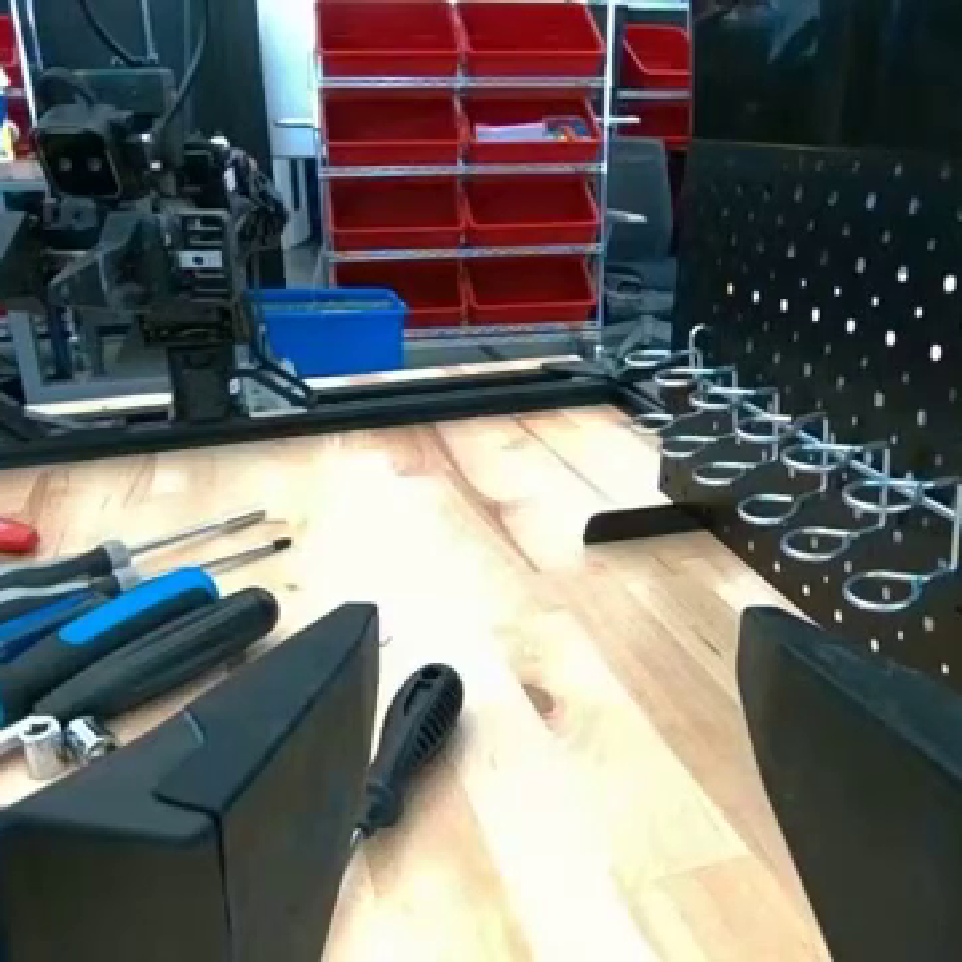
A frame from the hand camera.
the black-handled screwdriver near (412, 733) horizontal side vs hand	left
remaining gripper advance to the black-handled screwdriver near (412, 733) (inches)	7
Up/down to aim the jaws at the black-handled screwdriver near (412, 733) (camera frame)	down
